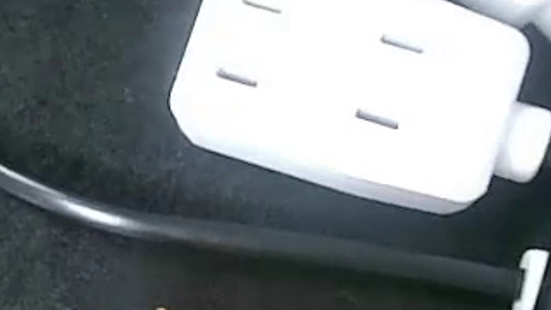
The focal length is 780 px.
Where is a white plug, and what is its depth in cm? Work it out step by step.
Position in the image: (340, 80)
Endpoints: (191, 33), (548, 143)
Size in pixels = √((548 - 191)² + (143 - 33)²) = 374 px
True size ≈ 5.7 cm
Distance = focal length × true size / size in pixels = 780 × 5.7 / 374 = 11.9 cm
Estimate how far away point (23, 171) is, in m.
0.137
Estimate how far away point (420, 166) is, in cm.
11.6
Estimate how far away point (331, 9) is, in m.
0.119
